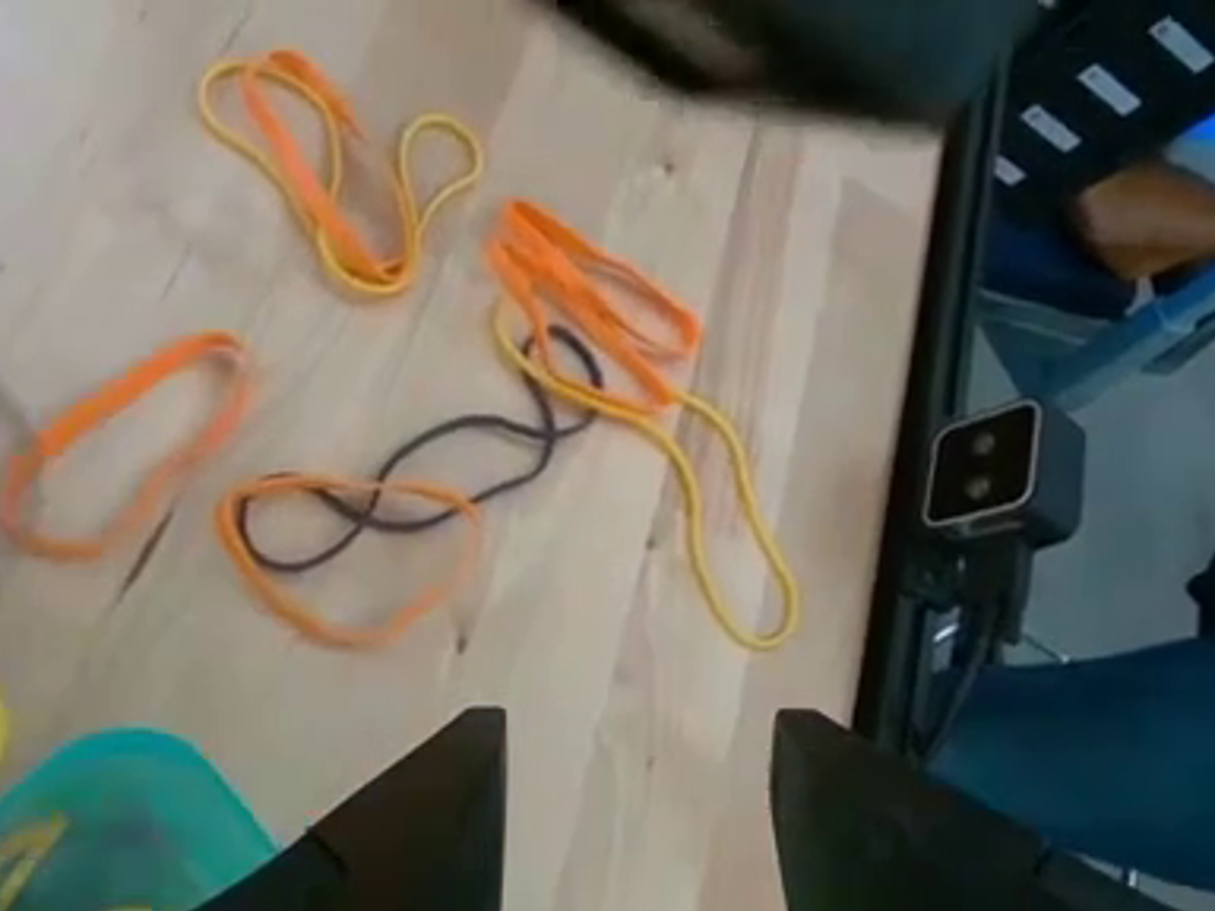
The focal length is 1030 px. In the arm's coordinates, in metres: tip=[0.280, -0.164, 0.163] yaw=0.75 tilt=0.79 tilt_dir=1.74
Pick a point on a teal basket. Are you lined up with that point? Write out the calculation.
Teal basket: pixel (166, 839)
Going straight down, the gripper lands at: (232, 830)
Offset right in the image ≈ -0.015 m
Offset up in the image ≈ -0.002 m
Image right, in the arm's axes = (cos(yaw), sin(yaw)) = (cos(0.75), sin(0.75)) = (0.732, 0.682)
Image up, in the arm's axes = (-sin(yaw), cos(yaw)) = (-0.682, 0.732)
Move = offset right × image right + offset up × image up = -0.015 × (0.732, 0.682) + (-0.002) × (-0.682, 0.732) = (-0.010, -0.012) m
New position = tip + move = (0.280, -0.164) + (-0.010, -0.012) = (0.270, -0.176) m
Distance to move = √((-0.010)² + (-0.012)²) = 0.016 m
Lined up (within 0.02 m)? 0.016 < 0.02, so yes
